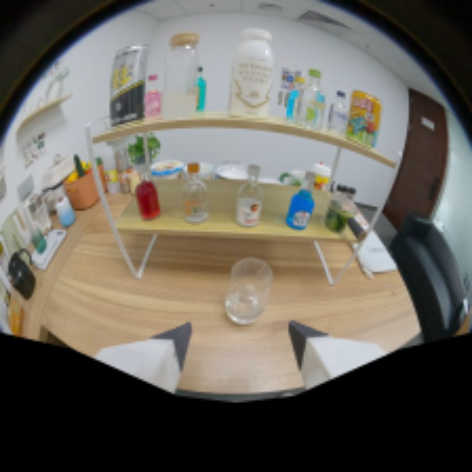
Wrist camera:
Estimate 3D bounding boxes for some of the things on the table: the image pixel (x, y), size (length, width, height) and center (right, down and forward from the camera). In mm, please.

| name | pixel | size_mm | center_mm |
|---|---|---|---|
| clear drinking glass | [247, 293] | [72, 64, 135] | [18, 108, 303] |

